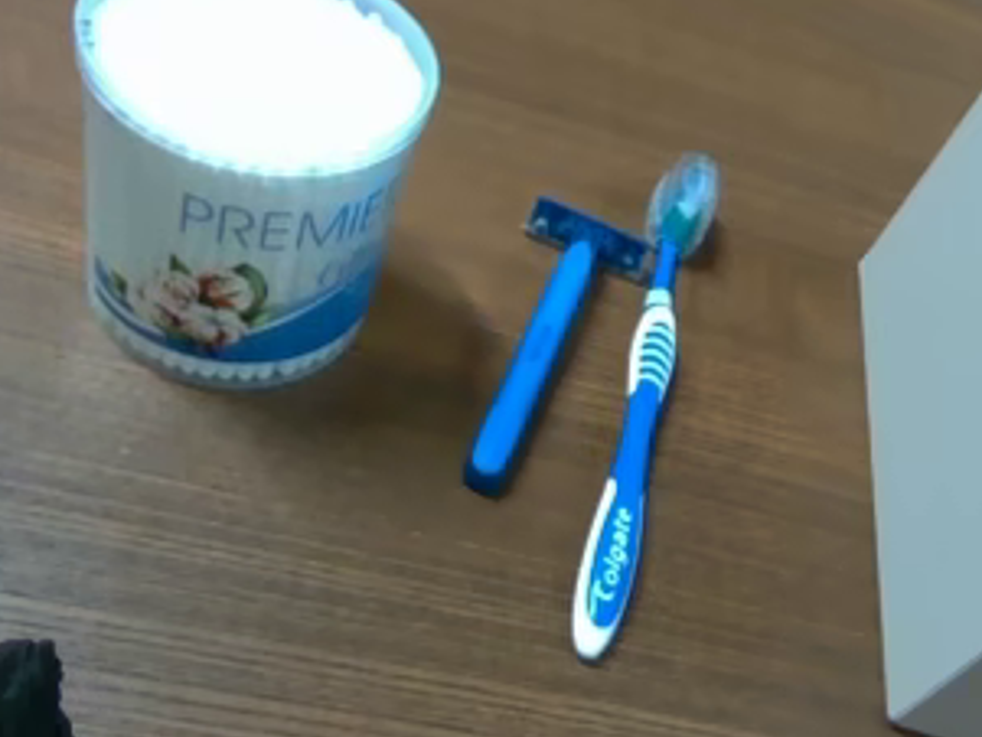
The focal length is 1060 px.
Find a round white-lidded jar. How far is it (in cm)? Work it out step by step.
Position in the image: (256, 60)
Opposite edges: (86, 164), (406, 164)
Size in the image = 406 - 86 = 320 px
True size ≈ 6.9 cm
Distance = focal length · true size / size in the image = 1060 · 6.9 / 320 = 22.9 cm
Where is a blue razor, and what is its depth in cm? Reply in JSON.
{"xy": [601, 249], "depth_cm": 34.9}
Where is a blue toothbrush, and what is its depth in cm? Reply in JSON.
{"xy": [690, 190], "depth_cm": 36.2}
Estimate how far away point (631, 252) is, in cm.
35.4
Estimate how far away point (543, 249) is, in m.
0.350
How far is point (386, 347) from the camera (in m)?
0.300
